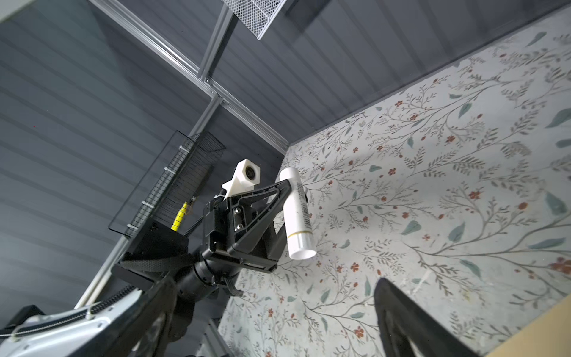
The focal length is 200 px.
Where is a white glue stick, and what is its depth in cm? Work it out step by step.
Position in the image: (296, 214)
Edge pixels: (289, 167), (303, 258)
Apparent size = sqrt((303 - 289)^2 + (258 - 167)^2) = 92 px
True size: about 9.1 cm
Depth = focal length * true size / apparent size = 200 * 9.1 / 92 = 19.8 cm
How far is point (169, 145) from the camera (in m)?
0.729
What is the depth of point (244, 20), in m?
0.444
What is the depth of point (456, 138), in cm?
35.3
